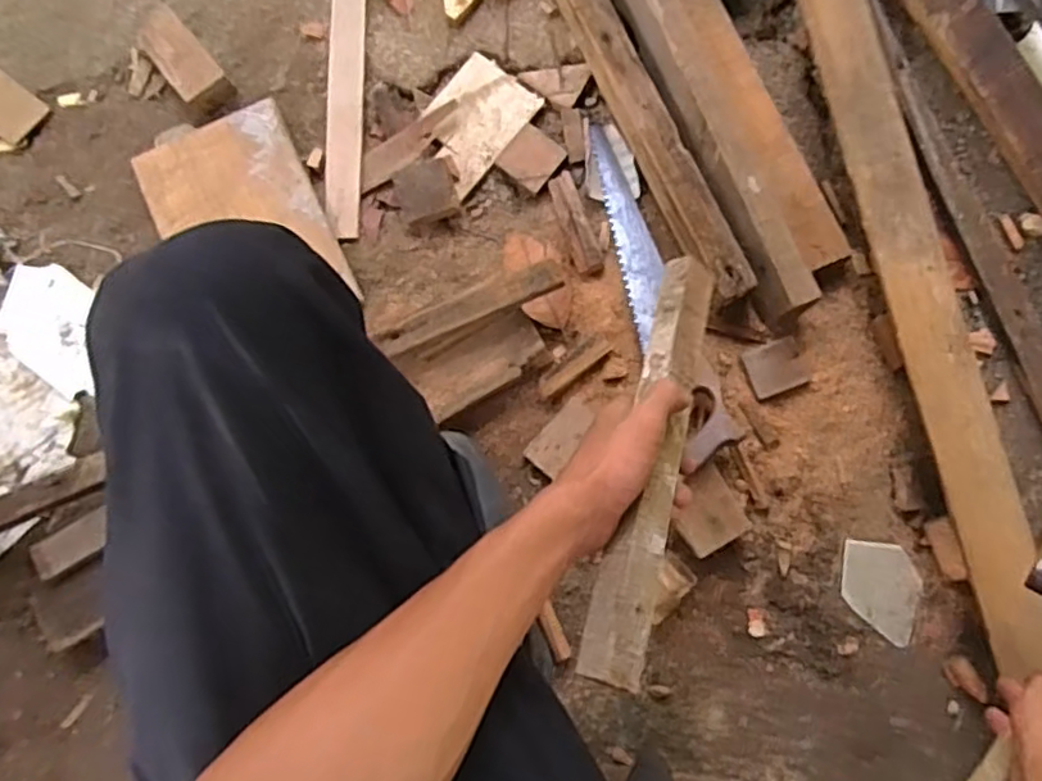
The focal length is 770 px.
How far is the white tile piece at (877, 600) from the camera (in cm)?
76.8
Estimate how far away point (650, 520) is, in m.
0.51
